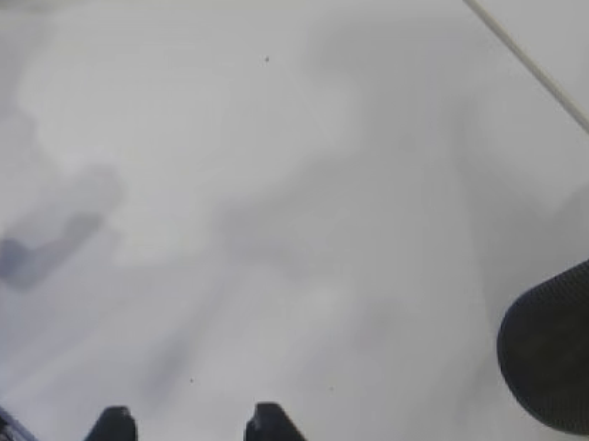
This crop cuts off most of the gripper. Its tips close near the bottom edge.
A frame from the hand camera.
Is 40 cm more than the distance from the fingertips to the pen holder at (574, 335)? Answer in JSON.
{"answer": true}
